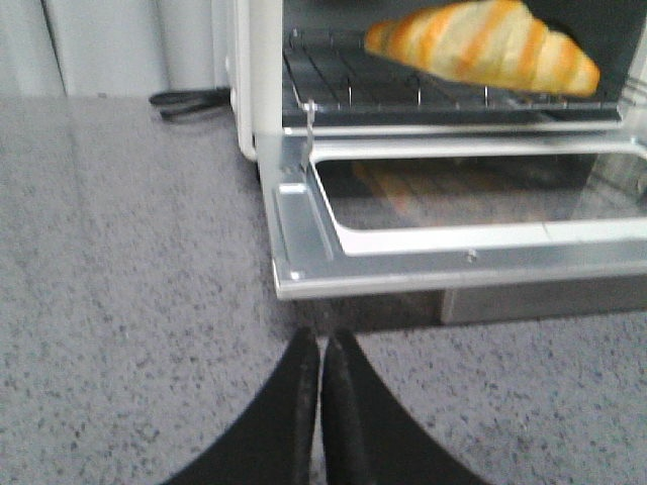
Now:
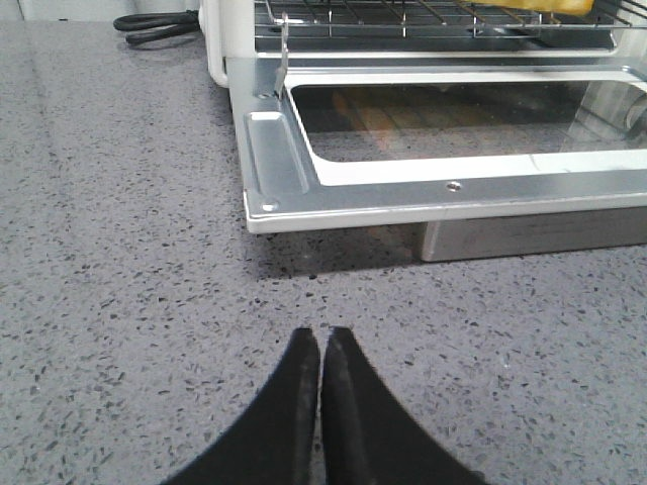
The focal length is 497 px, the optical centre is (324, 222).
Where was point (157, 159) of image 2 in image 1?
[188, 225]
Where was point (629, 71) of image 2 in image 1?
[636, 142]
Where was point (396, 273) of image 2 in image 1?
[416, 335]
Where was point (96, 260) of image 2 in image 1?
[132, 321]
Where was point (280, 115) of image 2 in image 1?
[305, 188]
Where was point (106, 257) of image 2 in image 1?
[141, 318]
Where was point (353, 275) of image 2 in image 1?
[375, 336]
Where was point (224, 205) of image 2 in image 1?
[251, 268]
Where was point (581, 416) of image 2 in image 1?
[600, 479]
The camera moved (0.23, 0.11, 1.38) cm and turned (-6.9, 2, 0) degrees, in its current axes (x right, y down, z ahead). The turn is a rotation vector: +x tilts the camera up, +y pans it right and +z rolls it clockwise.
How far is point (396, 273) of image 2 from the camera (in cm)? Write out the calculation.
Same point in image 1: (416, 335)
Lens distortion: small
Corrected for the turn = (416, 335) rotated by (6.9, -2, 0) degrees = (397, 273)
Disparity in x = 397 − 396 = 1 px, too small to triangulate
Estimated depth ≈ 20.3 cm
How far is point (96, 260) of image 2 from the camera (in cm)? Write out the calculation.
Same point in image 1: (132, 321)
Lens distortion: small
Corrected for the turn = (132, 321) rotated by (6.9, -2, 0) degrees = (115, 261)
Disparity in x = 115 − 96 = 19 px
Pixels from centre = 115 − 324 = -209 px
Depth = (focal length × move right − pixels from centre × move ahead) / disparity = (497 × 0.23 − (-209) × 1.38) / 19 = (114.31 − (-288.42)) / 19 = 402.73 / 19 = 21.2 cm
